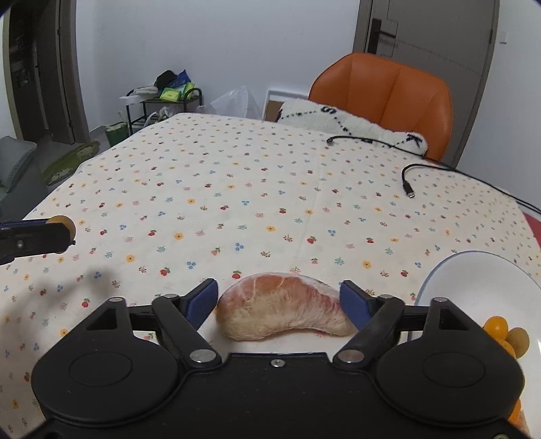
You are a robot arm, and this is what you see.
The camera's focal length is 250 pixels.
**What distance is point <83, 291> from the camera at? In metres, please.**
0.150 m

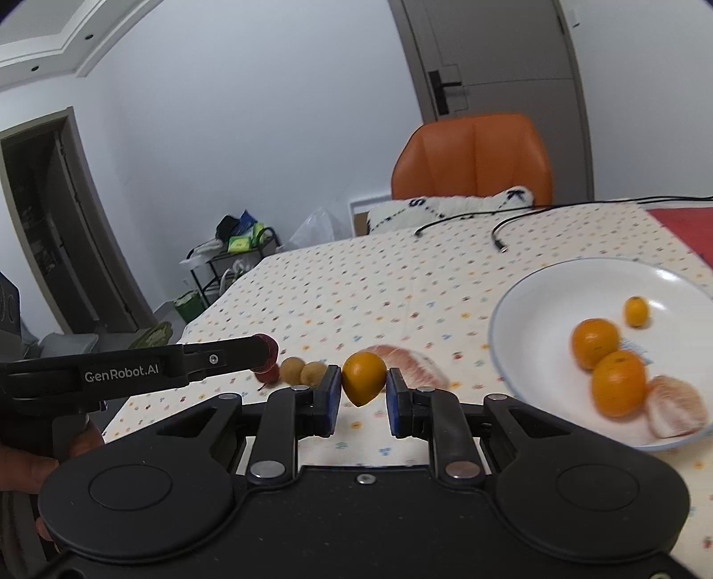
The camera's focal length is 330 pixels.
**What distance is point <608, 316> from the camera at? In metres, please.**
0.229 m

